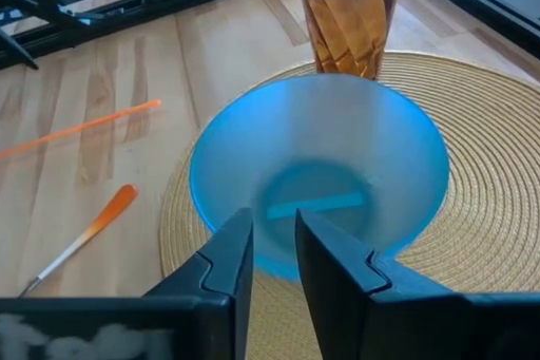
gripper pushed 10 cm where it points... still short of the bowl at pixel [319, 181]?
Answer: Yes
To center the gripper on the bowl at pixel [319, 181], go left or right? Tell me briefly.
Answer: right
